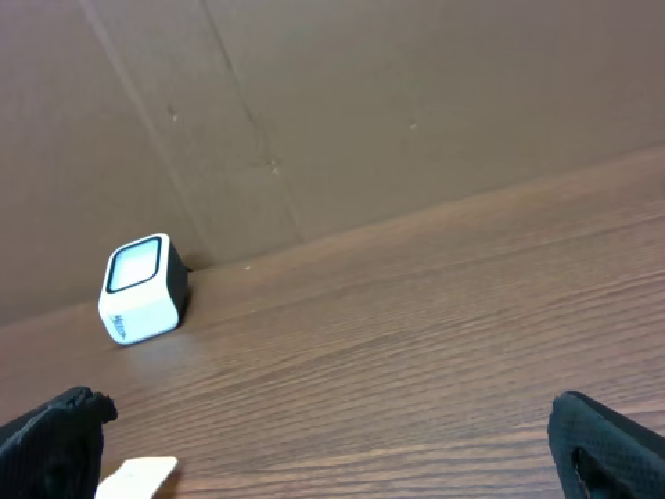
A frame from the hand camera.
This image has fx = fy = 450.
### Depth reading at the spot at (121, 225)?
27.2 in

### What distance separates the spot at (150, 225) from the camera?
27.0 in

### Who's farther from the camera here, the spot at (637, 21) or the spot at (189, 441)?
the spot at (637, 21)

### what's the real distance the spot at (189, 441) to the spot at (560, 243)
15.3 in

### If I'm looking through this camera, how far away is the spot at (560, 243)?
17.4 in

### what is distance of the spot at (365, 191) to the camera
24.6 in

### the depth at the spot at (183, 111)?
23.4 in

